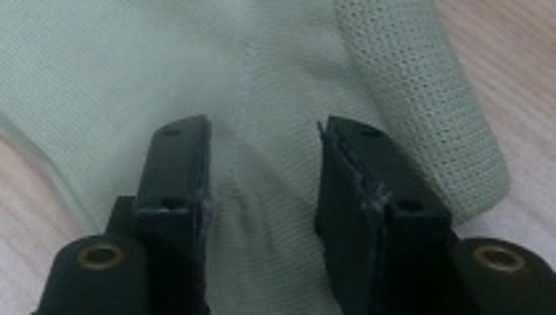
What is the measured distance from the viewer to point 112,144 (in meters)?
0.10

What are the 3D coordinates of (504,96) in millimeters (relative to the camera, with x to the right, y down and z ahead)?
(46, -13, 125)

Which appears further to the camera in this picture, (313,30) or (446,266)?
(313,30)

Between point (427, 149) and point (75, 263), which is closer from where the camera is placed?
point (75, 263)

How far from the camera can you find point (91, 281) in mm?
63

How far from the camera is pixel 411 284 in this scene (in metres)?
0.08

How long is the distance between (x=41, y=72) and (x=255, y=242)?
0.05 metres

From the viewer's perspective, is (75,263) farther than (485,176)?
No

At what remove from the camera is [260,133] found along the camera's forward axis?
9.6 centimetres

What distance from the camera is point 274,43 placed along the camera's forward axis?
0.10m

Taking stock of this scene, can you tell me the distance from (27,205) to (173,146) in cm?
4.6

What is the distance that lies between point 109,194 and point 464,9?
86 millimetres

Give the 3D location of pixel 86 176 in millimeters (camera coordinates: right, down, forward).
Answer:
(-32, 3, 94)

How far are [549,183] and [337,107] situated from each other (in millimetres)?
53

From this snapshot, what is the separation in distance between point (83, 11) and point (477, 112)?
7.1 cm

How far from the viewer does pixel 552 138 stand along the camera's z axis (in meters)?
0.12

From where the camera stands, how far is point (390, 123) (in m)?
0.09

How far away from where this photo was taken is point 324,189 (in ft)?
0.30

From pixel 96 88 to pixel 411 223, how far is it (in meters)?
0.06

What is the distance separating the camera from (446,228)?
0.242ft

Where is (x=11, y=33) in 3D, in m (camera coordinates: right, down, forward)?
(-0.052, -0.024, 0.106)
